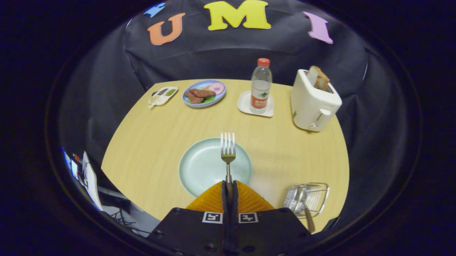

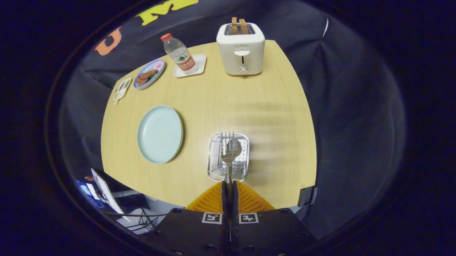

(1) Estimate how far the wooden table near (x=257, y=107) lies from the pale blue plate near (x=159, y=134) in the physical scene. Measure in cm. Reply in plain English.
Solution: Approximately 32.7cm.
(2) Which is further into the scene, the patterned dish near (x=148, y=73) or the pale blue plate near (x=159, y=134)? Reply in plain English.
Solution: The farther one is the patterned dish.
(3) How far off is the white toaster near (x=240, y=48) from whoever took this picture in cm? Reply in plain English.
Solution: 21.9cm from the camera.
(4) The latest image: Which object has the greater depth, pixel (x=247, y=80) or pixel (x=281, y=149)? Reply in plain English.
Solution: Pixel (x=247, y=80) is the farther one.
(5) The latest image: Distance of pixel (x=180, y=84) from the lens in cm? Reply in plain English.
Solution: Approximately 38.7cm.
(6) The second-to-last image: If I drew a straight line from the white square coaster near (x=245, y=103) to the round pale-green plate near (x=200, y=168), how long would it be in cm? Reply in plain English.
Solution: Estimated: 33.1cm.
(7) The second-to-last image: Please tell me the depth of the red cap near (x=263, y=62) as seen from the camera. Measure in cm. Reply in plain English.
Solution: Somewhere near 24.3cm.
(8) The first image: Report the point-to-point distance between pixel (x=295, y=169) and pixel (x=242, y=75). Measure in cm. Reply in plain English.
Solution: Around 64.1cm.
